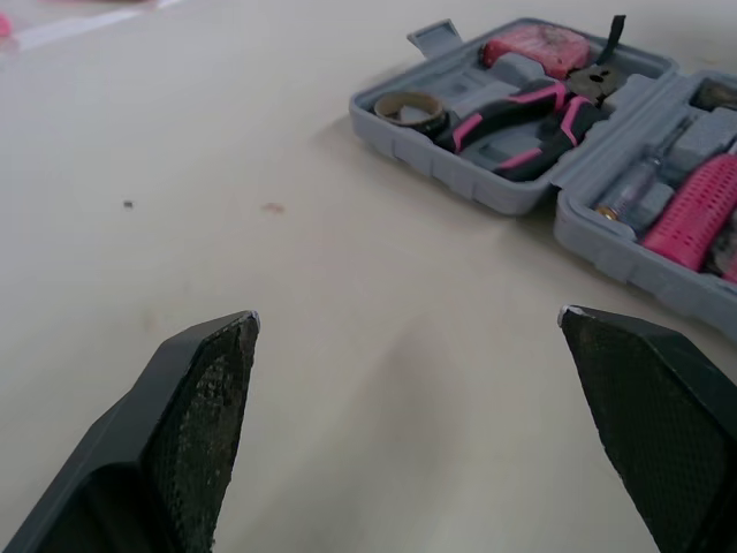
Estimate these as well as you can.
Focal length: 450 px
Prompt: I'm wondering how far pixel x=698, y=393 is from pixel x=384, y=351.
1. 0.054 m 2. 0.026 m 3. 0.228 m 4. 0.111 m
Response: 4

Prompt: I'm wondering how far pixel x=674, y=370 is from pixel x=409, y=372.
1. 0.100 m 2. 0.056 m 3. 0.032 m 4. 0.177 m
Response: 1

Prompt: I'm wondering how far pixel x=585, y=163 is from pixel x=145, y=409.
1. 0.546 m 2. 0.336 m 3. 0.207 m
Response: 3

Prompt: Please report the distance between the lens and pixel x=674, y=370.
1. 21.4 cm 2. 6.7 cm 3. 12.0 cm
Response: 2

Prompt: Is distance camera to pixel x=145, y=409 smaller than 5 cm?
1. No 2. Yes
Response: 1

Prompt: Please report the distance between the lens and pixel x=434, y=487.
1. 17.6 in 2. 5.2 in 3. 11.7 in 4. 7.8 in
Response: 2

